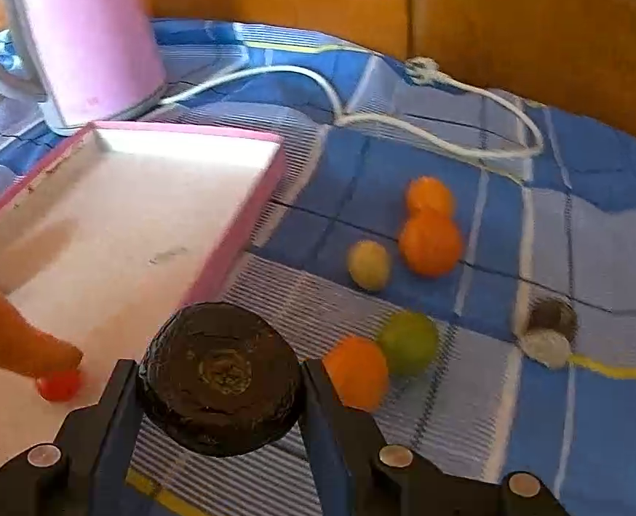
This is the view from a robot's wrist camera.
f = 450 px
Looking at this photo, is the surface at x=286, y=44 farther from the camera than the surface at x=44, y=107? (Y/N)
Y

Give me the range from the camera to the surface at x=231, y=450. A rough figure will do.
10 cm

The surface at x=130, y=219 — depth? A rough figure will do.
30 cm

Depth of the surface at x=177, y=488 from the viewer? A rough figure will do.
17 cm

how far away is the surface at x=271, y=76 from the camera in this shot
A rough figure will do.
46 cm

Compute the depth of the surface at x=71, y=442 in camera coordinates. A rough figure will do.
7 cm

